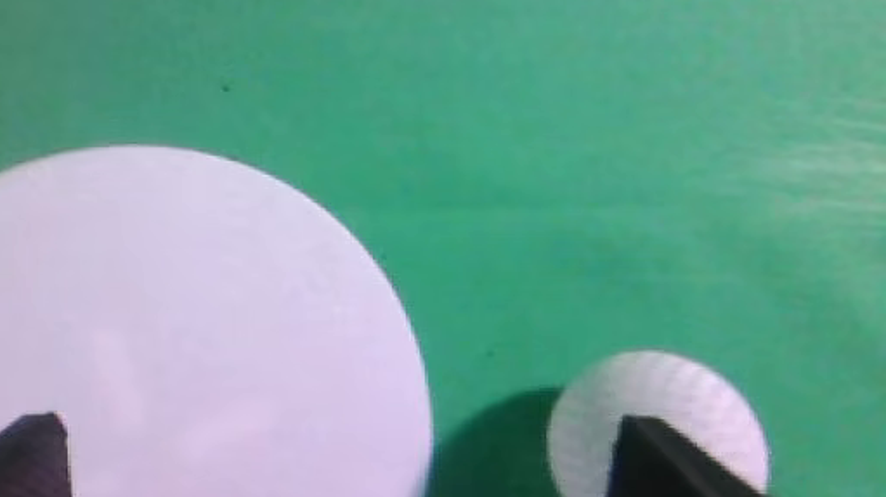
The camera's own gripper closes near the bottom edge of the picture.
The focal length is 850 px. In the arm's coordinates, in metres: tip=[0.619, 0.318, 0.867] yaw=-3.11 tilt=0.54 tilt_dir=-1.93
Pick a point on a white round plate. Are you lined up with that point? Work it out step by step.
White round plate: pixel (155, 295)
Where the gripper would land: (283, 444)
Offset right in the picture ≈ -0.026 m
Offset up in the picture ≈ 0.030 m
Picture right, in the arm's axes = (cos(yaw), sin(yaw)) = (cos(-3.11), sin(-3.11)) = (-1.000, -0.032)
Picture up, in the arm's axes = (-sin(yaw), cos(yaw)) = (0.032, -1.000)
Move = offset right · picture right + offset up · picture up = -0.026 · (-1.000, -0.032) + 0.030 · (0.032, -1.000) = (0.027, -0.029) m
New position = tip + move = (0.619, 0.318) + (0.027, -0.029) = (0.646, 0.289) m
Distance to move = √(0.027² + (-0.029)²) = 0.040 m
Lined up (within 0.02 m)? 0.040 ≥ 0.02, so no
